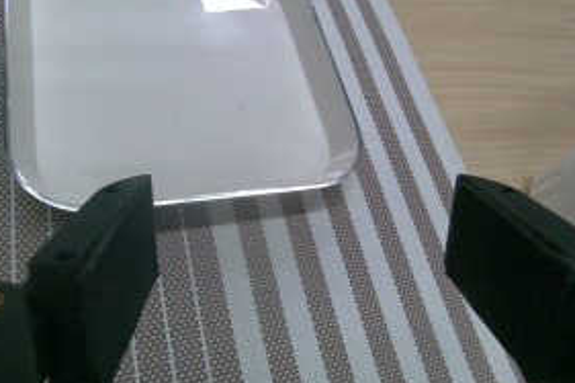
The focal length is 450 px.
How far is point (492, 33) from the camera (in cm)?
32.0
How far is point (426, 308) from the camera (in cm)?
20.2
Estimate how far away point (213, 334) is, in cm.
17.1
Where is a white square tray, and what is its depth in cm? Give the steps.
Location: (174, 74)
Edges: (8, 71), (329, 58)
Size in the image = √((329 - 8)² + (71 - 58)²) = 321 px
True size ≈ 15.3 cm
Depth = focal length · true size / size in the image = 450 · 15.3 / 321 = 21.4 cm
